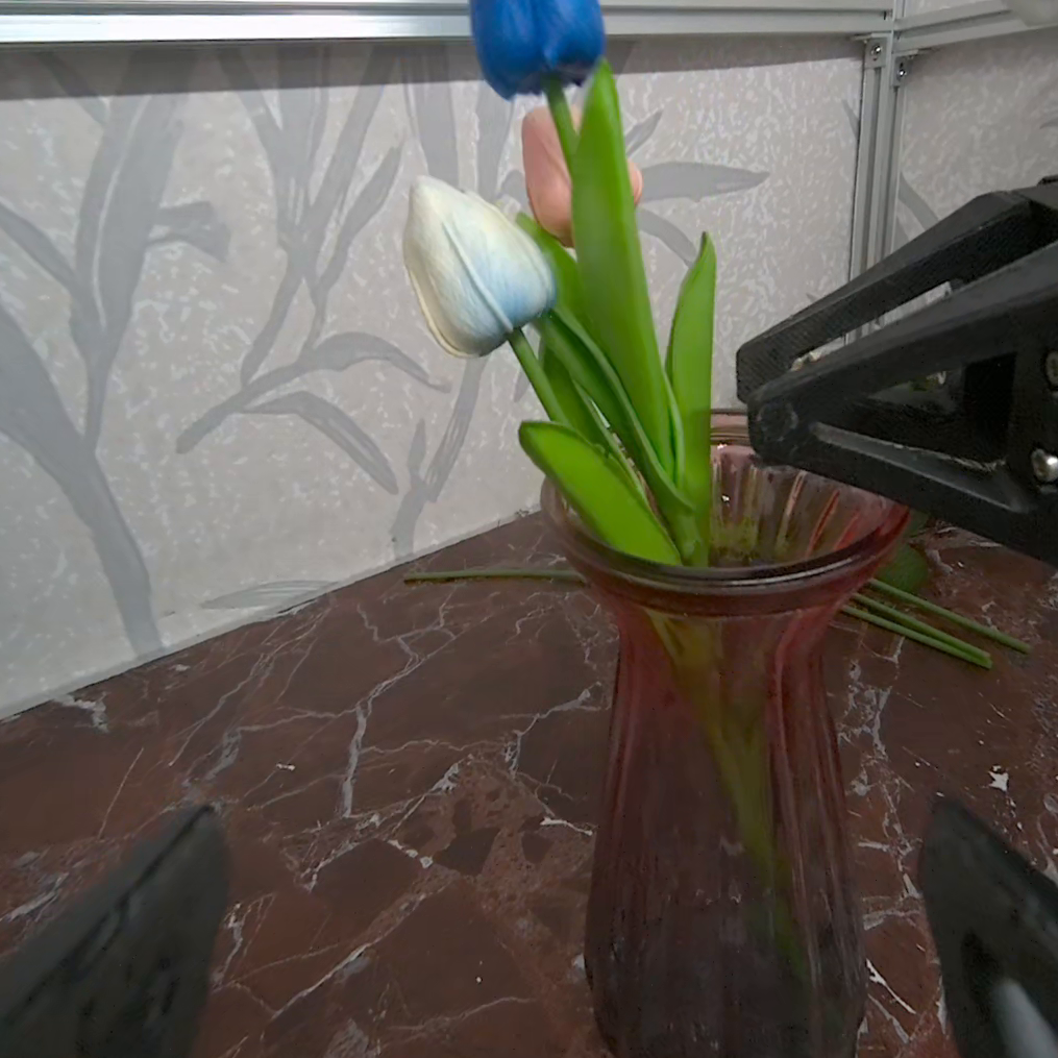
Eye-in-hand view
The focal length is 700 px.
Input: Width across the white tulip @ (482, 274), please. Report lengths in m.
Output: 0.041 meters
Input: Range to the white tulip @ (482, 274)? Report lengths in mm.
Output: 175 millimeters
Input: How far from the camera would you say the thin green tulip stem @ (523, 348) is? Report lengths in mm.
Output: 190 millimeters
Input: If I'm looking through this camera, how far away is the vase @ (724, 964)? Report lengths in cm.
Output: 21.4 centimeters
